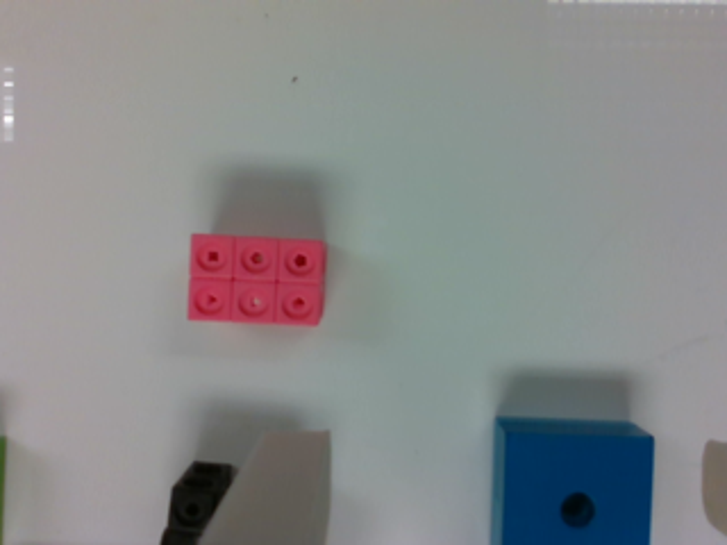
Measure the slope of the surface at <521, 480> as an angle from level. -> 3°.
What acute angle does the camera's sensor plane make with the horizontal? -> 1°.
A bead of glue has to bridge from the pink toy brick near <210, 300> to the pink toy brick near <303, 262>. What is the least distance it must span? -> 2.1 centimetres.
